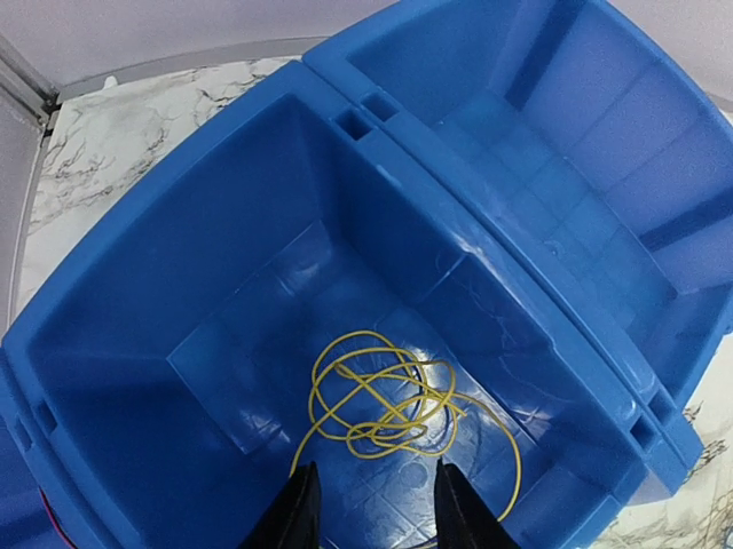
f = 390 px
Question: Is the blue bin seen at x=289, y=229 beyond where the jaws end up after a 60 mm advance along their pointing direction?
Answer: yes

Question: how far is the blue bin seen at x=289, y=229 off the gripper centerline, left or right?
Answer: Around 46 mm left.

